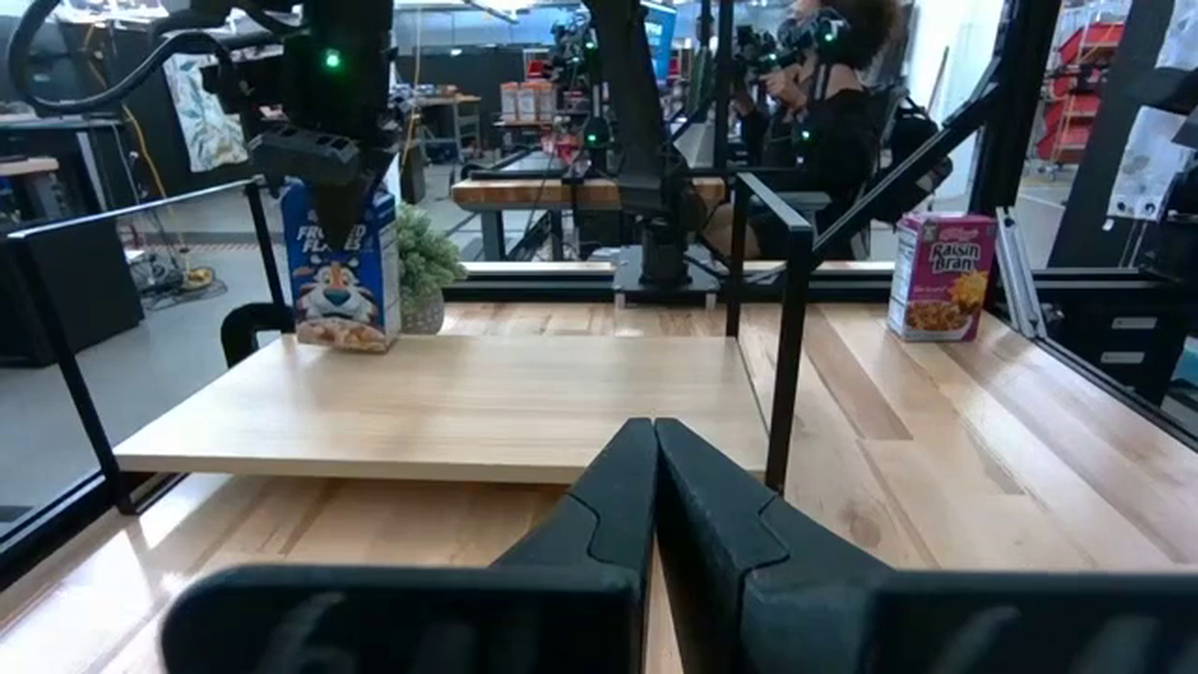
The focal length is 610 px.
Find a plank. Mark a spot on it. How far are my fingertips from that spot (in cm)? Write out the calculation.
Where the fingertips would meet: at (659, 448), depth: about 11.0 cm
Plank: at (448, 405), depth: about 41.4 cm
Forward = object depth - fingertip depth = 41.4 - 11.0 = 30.4 cm
Right of the fingertips: about -11.6 cm
Down from the fingertips: about 2.4 cm
Total distance = sqrt(forward^2 + right^2 + down^2) = sqrt(30.4^2 + (-11.6)^2 + 2.4^2) = 32.6 cm
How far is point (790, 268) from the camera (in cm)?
29.2
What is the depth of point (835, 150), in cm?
173.7
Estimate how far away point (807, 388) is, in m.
0.519
